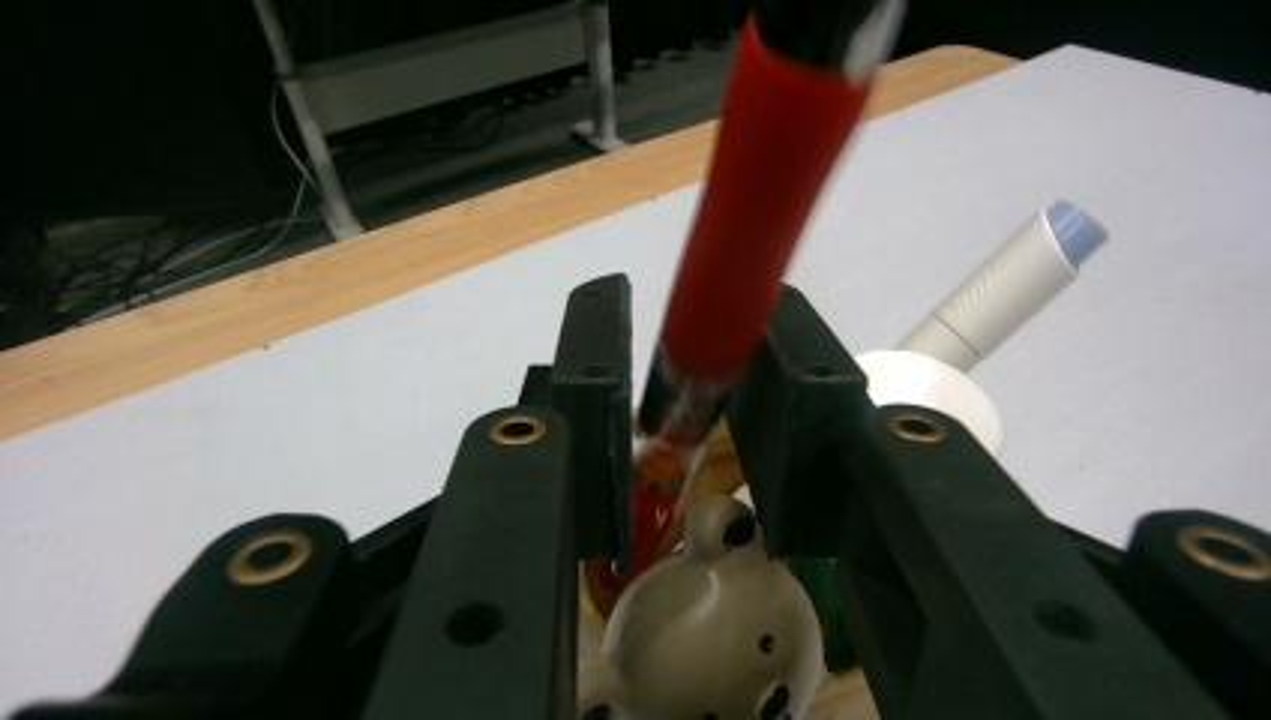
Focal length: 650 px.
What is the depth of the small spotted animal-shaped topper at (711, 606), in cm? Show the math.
Physical size ~ 2.3 cm
Edge pixels: (616, 606), (813, 606)
Size in the image = 813 - 616 = 197 px
Depth = focal length * physical size / size in the image = 650 * 2.3 / 197 = 7.6 cm
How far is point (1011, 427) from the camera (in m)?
0.227
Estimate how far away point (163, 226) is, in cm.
165.7
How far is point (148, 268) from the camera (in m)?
1.515
